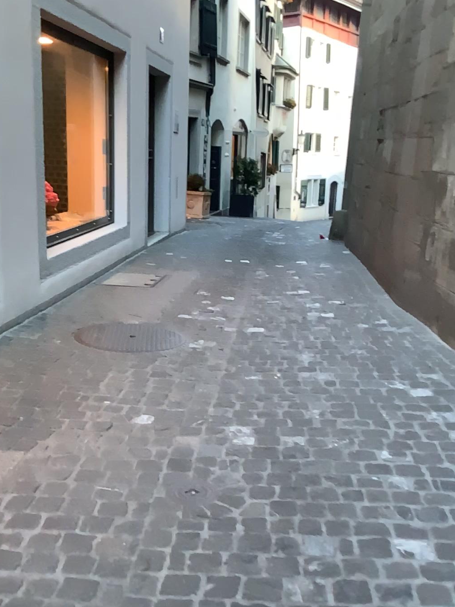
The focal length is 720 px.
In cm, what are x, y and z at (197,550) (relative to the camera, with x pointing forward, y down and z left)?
(217, 75, 9)

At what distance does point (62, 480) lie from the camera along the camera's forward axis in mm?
2608

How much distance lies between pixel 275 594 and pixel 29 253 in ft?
11.2

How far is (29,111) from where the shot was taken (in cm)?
473

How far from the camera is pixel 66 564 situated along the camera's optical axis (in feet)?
6.84

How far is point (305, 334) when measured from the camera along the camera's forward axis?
4622 millimetres

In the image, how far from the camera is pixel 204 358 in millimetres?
4126

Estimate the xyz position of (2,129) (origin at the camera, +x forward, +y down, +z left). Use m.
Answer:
(4.43, -1.08, 1.40)

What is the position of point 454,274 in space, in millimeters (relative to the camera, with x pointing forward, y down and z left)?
(4419, -180, -1385)

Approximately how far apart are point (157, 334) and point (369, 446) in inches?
77.9

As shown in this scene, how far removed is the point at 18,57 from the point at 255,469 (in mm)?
3180

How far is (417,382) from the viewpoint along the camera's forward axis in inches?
146

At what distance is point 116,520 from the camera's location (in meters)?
2.34

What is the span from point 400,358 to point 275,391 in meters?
0.93

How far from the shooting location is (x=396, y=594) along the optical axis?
1973 millimetres

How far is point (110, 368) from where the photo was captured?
3.89m
